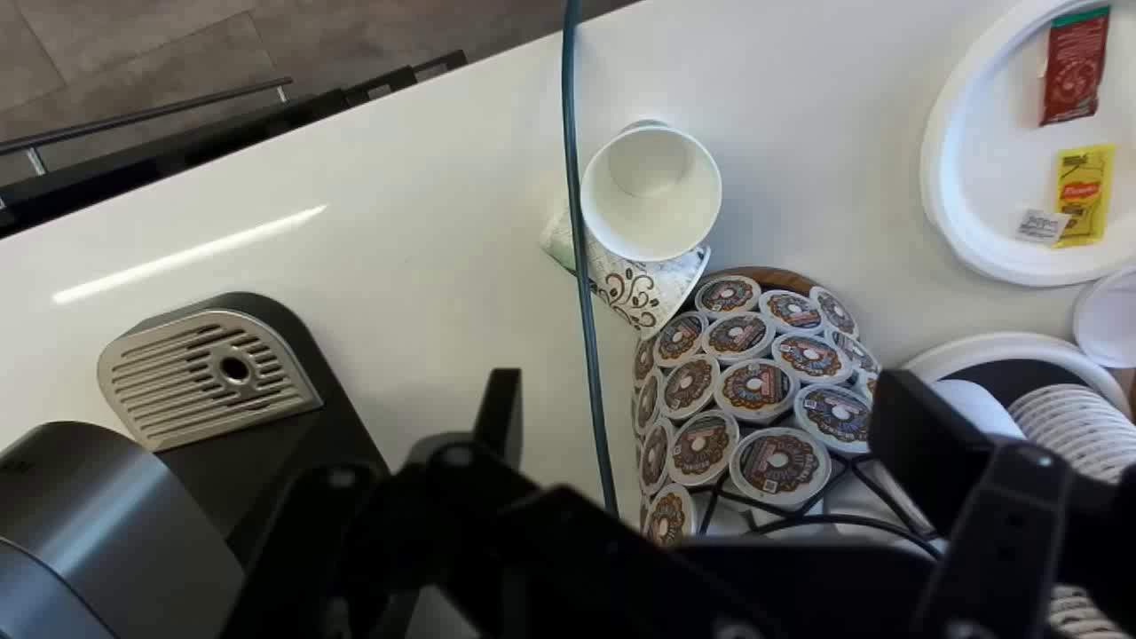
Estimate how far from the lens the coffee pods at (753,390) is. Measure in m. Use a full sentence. The range from the camera to the coffee pods at (753,390) is 0.391m.
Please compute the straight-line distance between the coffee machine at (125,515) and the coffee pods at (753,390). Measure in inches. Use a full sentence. Measured in 3D, the distance from the coffee machine at (125,515) to the coffee pods at (753,390) is 14.4in.
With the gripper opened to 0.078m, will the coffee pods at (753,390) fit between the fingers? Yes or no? Yes.
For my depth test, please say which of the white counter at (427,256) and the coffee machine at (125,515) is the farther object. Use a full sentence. Between the white counter at (427,256) and the coffee machine at (125,515), the object deeper in the scene is the white counter.
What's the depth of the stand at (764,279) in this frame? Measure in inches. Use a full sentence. Looking through the camera, the stand at (764,279) is about 20.5in away.
